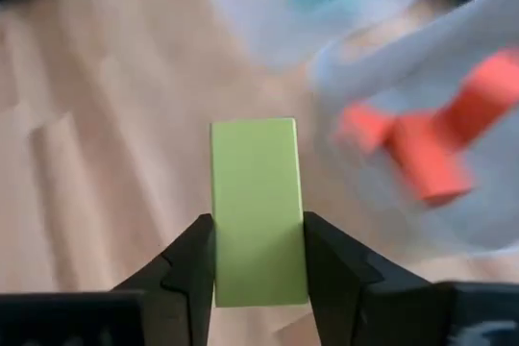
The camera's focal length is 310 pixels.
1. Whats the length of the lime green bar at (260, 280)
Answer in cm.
That's around 6.0 cm.
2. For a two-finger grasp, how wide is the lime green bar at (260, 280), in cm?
roughly 2.8 cm
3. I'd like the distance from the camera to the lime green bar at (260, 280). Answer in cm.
It's roughly 9.4 cm from the lens.
